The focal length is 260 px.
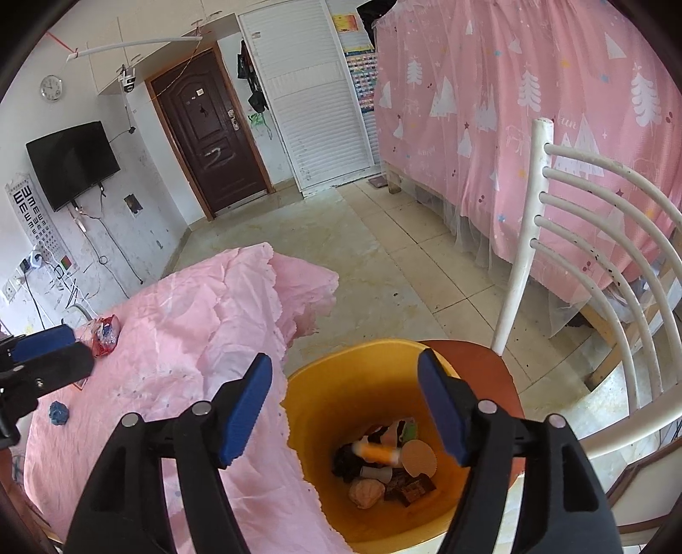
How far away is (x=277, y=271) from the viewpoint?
30.9 cm

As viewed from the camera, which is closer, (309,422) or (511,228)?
(309,422)

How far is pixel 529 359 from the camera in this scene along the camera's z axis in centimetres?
78.5

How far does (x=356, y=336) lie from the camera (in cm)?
111.4

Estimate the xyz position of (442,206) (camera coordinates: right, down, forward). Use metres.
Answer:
(0.584, -0.491, 1.403)

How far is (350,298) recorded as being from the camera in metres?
1.29

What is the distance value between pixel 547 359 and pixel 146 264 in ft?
8.85

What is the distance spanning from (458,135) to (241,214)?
230.9cm

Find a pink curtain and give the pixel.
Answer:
[532, 106]

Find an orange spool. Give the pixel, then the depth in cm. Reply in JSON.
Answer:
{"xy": [377, 451], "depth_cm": 35.4}

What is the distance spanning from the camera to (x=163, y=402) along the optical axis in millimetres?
152

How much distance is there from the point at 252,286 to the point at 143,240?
228.9 cm

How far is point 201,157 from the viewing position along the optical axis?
2369 mm

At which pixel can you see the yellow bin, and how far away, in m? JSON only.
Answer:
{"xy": [324, 408], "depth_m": 0.331}

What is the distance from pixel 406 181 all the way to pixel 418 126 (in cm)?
56.6

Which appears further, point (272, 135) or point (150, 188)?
point (272, 135)

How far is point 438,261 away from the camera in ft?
4.30

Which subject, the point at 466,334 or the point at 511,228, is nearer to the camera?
the point at 511,228

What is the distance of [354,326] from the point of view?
1157mm

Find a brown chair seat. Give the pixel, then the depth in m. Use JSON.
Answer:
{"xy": [481, 362], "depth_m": 0.442}

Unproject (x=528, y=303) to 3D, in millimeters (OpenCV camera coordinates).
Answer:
(788, 54, 907)
